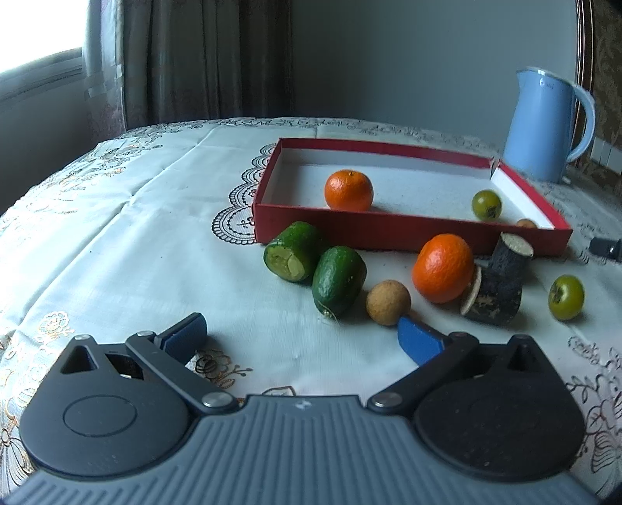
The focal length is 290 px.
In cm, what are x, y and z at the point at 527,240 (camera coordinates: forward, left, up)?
(20.1, -19.6, 0.6)

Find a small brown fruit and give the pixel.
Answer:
[526,223]

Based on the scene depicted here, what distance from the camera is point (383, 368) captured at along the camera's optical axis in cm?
13.4

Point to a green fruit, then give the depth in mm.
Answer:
[486,204], 249 mm

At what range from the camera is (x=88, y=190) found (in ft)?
1.00

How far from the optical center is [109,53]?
1.624 feet

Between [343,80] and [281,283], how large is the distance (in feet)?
3.91

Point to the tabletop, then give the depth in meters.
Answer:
[136,232], 0.227 meters

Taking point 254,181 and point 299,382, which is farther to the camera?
point 254,181

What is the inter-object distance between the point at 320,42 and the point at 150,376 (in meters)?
1.35

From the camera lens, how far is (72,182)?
1.091 ft

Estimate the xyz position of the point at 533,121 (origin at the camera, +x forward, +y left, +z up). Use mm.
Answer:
(400, -453, 251)

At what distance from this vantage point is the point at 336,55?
104.6cm

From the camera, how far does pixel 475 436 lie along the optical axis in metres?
0.04

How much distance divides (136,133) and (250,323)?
0.62 metres

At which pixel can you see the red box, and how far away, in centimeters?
[408, 232], 20.2 centimeters

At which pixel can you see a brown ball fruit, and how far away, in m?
(387, 302), 0.151 m

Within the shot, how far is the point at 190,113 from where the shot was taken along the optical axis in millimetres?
772

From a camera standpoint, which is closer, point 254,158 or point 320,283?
point 320,283

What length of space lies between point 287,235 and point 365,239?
0.06 meters

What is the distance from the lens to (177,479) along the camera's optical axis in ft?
0.12

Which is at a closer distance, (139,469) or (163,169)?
(139,469)
